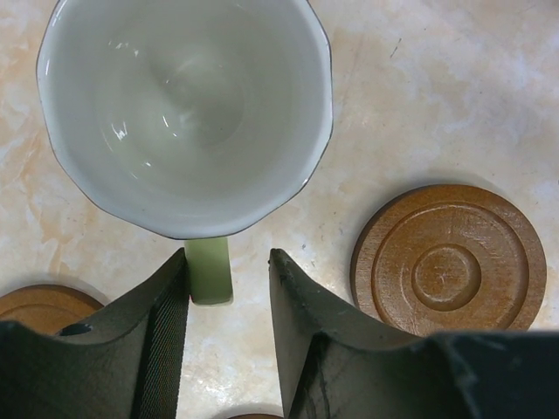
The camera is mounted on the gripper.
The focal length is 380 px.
What's the remaining forward stroke to the dark brown coaster at pixel (451, 270)?
A. 0.035 meters
B. 0.014 meters
C. 0.022 meters
D. 0.009 meters
Answer:
A
The gripper needs to line up with the dark brown coaster at pixel (451, 270); what side-to-side move does that take?
A. 0.131 meters to the right
B. 0.131 meters to the left
Answer:
A
